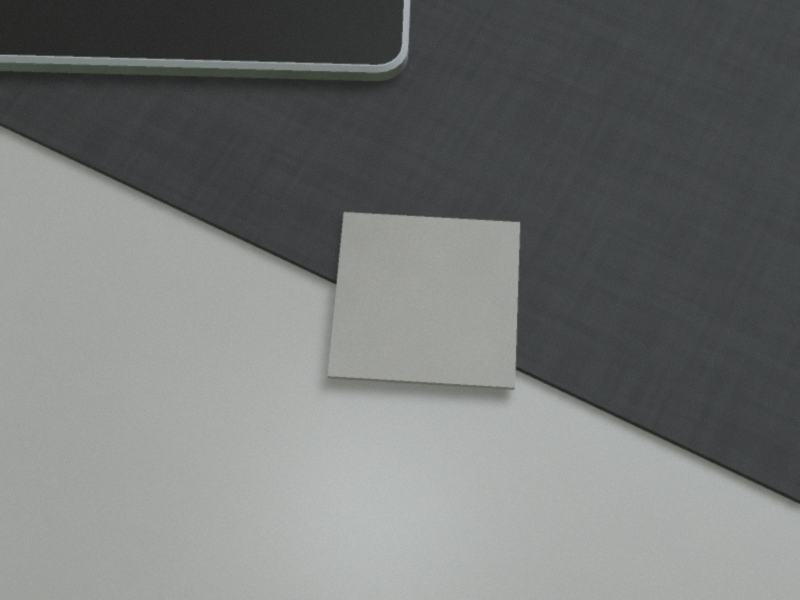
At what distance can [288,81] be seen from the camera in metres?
0.424

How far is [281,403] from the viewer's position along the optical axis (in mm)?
378

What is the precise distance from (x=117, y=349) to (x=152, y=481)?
0.045 metres

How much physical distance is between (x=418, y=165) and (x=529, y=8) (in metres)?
0.075

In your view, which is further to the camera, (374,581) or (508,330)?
(508,330)

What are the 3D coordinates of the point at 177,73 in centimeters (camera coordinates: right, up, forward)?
(-7.6, 7.7, 42.2)

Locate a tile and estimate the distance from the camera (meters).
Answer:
[426,301], 0.386 meters

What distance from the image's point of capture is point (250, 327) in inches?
15.29

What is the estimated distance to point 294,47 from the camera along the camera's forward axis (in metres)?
0.420

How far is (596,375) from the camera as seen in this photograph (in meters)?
0.378

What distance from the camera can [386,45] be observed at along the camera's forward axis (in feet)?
1.377

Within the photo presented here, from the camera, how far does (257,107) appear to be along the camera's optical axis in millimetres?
419

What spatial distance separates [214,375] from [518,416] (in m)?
0.094

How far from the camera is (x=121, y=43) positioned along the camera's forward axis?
0.421 meters

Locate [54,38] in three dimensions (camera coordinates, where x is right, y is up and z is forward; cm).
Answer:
(-11.7, 8.9, 42.2)

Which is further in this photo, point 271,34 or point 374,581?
point 271,34

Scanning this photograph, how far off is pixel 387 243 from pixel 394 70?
2.53 inches

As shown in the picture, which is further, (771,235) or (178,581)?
(771,235)
